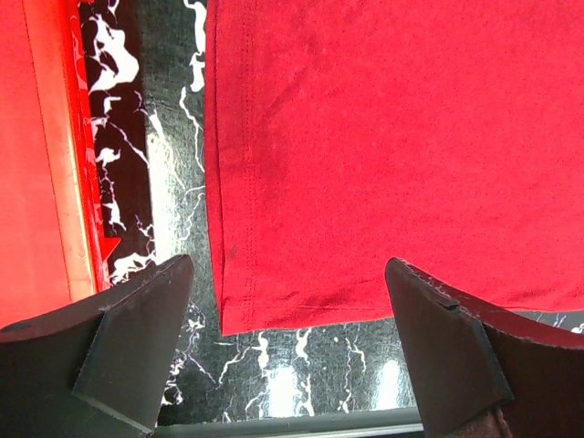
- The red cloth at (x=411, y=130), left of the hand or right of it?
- Right
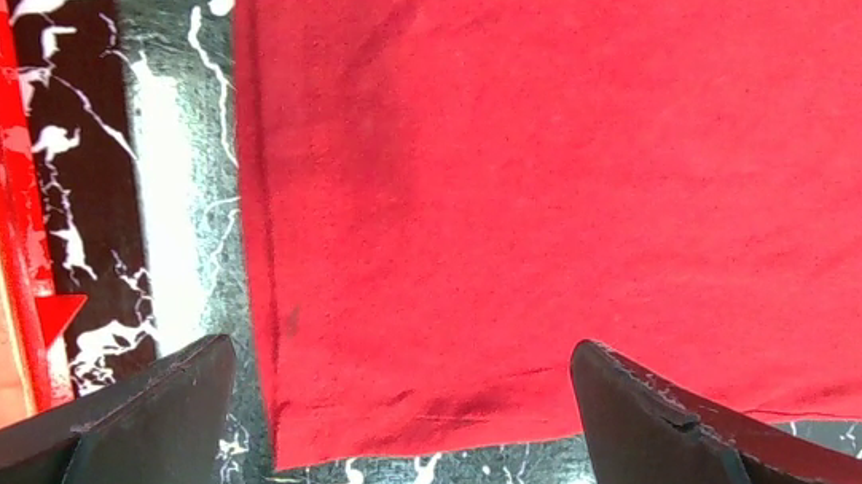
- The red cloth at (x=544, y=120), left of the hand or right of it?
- Right
